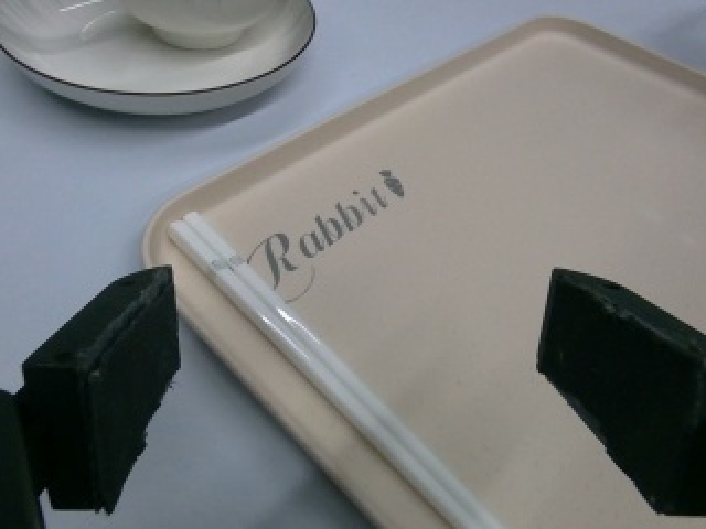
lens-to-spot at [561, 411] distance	7.1 inches
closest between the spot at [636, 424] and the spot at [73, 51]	the spot at [636, 424]
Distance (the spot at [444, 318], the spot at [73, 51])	10.3 inches
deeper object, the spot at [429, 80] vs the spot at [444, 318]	the spot at [429, 80]
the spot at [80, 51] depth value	10.6 inches
